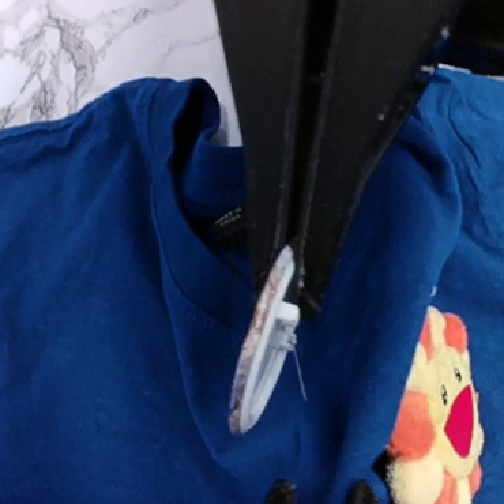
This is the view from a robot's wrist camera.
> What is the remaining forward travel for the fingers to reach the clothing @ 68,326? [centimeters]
7.3
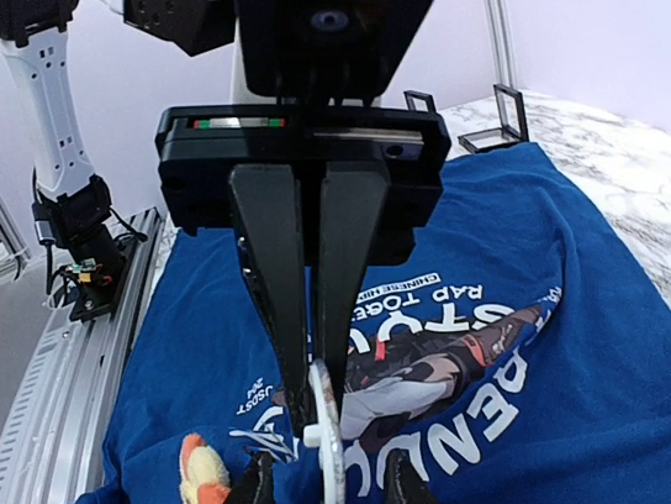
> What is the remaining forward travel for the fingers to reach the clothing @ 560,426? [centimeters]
6.5
